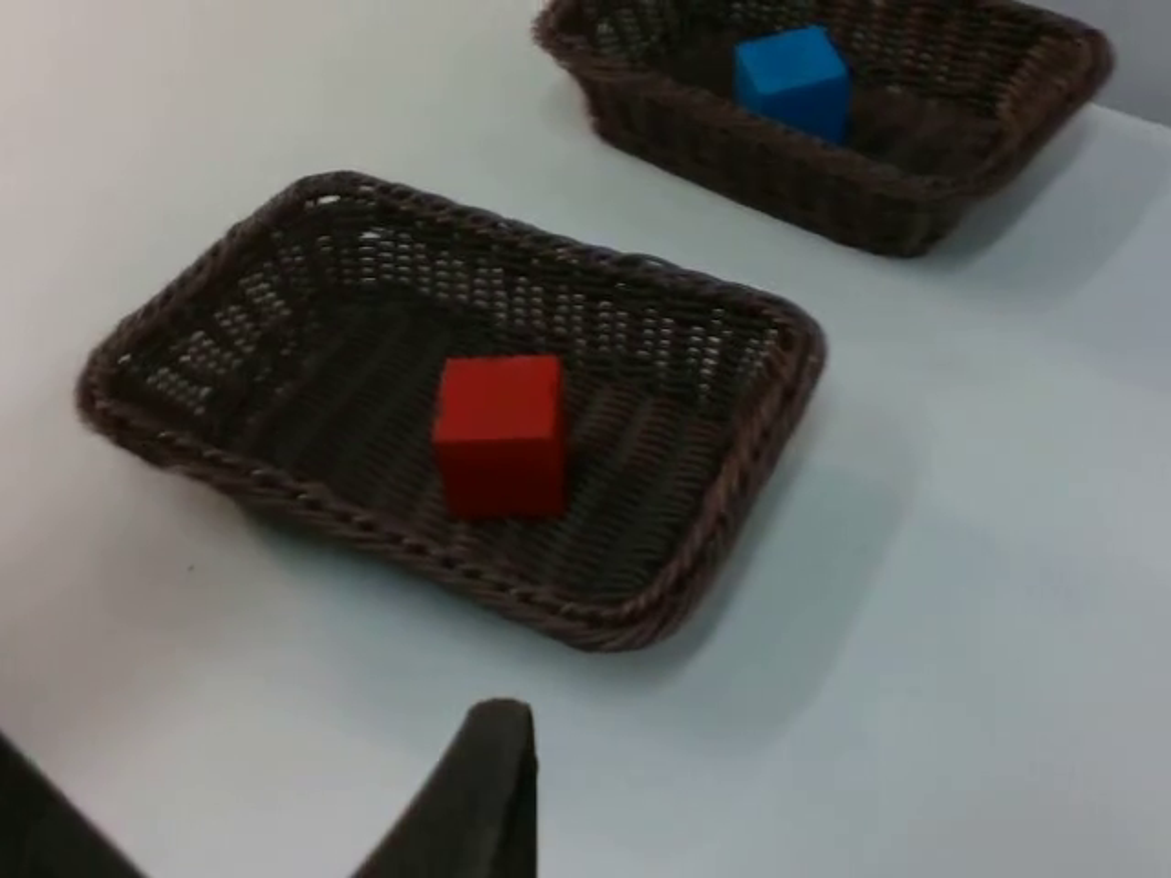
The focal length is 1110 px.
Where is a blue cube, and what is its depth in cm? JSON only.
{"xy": [791, 74], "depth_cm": 60.6}
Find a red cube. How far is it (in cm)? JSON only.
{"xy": [498, 438], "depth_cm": 44.7}
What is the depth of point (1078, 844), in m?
0.388
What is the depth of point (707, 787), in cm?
40.8
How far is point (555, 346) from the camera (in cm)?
54.7
